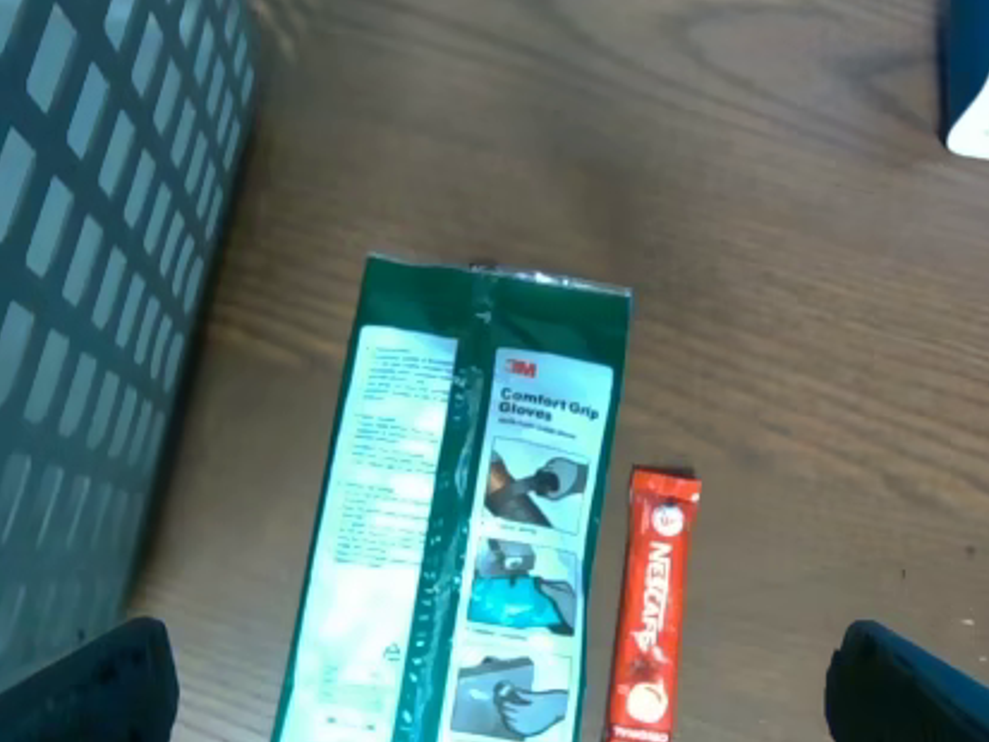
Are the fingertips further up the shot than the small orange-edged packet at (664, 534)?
no
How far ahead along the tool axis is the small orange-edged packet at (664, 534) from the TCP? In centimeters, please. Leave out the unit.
23.2
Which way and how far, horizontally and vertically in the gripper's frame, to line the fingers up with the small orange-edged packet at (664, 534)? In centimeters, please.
8.1 right / 15.4 down
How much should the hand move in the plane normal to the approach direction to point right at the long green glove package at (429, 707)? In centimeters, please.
2.9 left / 20.4 down
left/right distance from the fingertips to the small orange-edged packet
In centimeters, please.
8.1 right
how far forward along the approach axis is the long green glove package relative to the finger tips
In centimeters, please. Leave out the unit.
17.4
